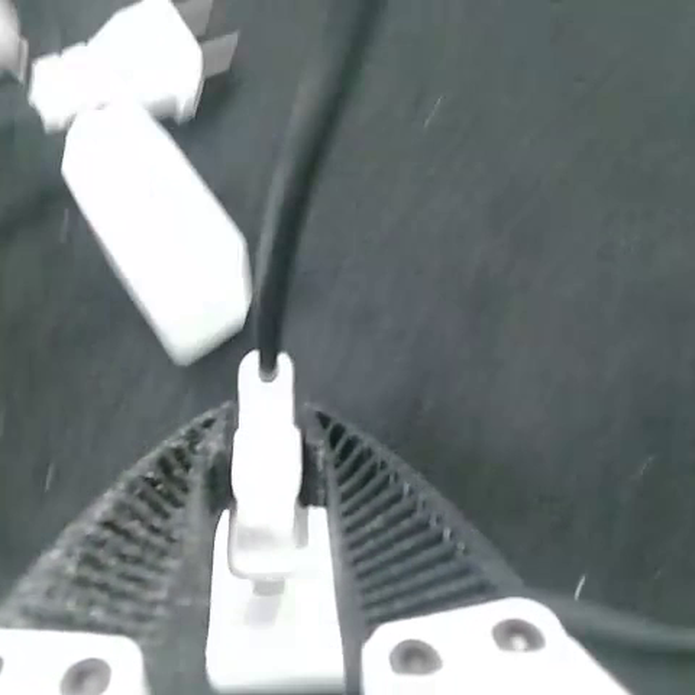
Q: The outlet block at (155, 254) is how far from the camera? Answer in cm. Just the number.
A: 14.2
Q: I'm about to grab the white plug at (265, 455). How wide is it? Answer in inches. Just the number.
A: 0.5
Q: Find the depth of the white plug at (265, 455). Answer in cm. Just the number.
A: 11.9
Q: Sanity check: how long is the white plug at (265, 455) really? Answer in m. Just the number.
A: 0.036
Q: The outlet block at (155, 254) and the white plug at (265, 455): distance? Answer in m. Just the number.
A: 0.052
